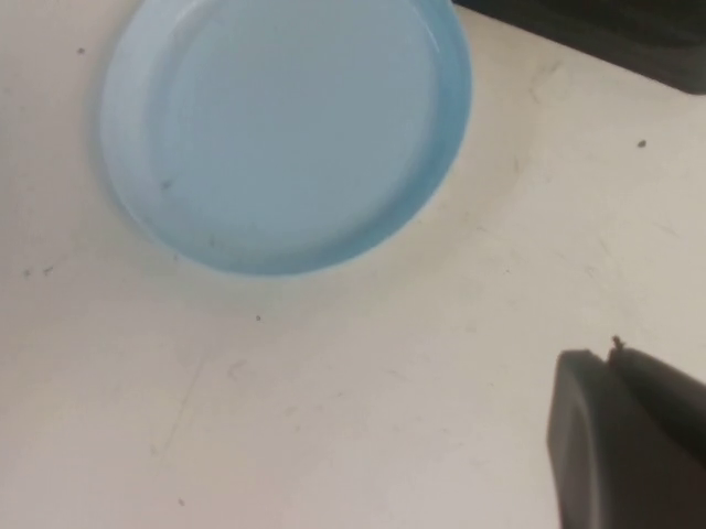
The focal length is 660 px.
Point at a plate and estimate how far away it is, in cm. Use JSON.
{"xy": [281, 126], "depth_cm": 36.1}
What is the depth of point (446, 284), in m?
0.329
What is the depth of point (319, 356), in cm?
33.1
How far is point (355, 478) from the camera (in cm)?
31.5
